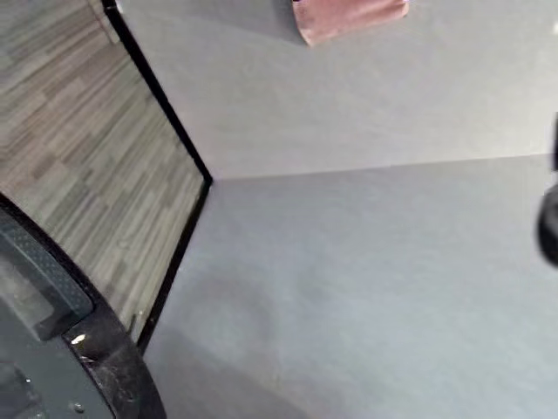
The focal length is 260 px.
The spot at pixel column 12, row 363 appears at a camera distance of 2.5 in.
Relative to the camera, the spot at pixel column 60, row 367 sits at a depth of 2.4 in.
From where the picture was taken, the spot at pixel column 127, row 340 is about 3.0 in away.
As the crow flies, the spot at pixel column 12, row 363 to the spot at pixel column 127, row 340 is 1.0 in.
